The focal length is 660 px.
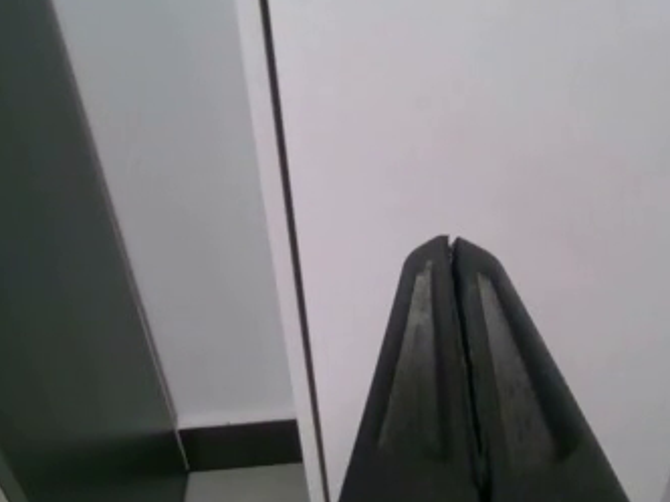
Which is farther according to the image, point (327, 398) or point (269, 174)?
point (327, 398)

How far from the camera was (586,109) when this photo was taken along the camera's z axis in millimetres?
281

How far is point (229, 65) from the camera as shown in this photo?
1.752ft

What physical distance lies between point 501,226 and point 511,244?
12 millimetres

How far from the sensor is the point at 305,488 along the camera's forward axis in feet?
2.405

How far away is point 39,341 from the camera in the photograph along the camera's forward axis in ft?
1.471

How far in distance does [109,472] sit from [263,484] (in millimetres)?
242

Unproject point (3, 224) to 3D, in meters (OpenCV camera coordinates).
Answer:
(-0.199, -0.015, 0.416)

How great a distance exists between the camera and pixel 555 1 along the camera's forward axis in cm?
25.7

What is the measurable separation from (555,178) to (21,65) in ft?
1.159

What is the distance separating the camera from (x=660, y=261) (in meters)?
0.325

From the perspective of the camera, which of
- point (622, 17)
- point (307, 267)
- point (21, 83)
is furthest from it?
point (21, 83)

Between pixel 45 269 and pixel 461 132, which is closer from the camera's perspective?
pixel 461 132

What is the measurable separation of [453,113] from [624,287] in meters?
0.139

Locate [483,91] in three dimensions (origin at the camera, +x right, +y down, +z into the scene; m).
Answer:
(0.063, -0.067, 0.276)

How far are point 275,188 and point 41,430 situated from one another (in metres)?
0.257

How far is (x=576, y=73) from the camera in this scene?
0.893ft

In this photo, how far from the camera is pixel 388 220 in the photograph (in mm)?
309

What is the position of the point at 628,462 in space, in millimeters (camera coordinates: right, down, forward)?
(196, 141, 412)

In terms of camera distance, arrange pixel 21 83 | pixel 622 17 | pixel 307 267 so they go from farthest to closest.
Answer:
pixel 21 83 > pixel 307 267 > pixel 622 17

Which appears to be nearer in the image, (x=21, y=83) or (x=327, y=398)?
(x=327, y=398)

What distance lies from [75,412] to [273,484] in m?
0.317

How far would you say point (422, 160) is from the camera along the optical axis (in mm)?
292
